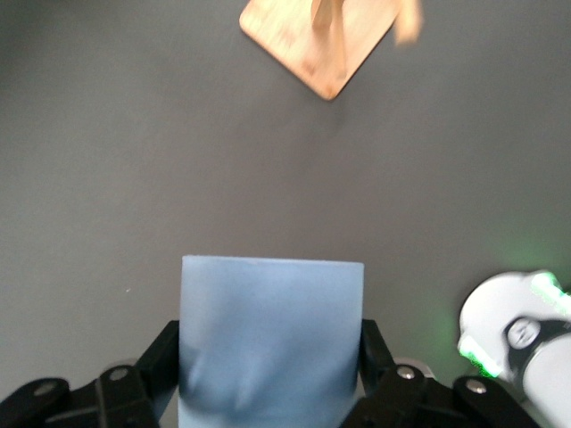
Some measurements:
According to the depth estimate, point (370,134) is 499 mm from the camera.
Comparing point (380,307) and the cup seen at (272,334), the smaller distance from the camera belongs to the cup seen at (272,334).
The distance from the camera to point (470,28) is 462 mm.
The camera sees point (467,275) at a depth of 566 mm.
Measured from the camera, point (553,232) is 547 mm away.
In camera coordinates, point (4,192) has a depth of 510 mm.
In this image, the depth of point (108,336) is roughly 583 mm.
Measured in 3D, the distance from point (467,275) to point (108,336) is 612 mm.
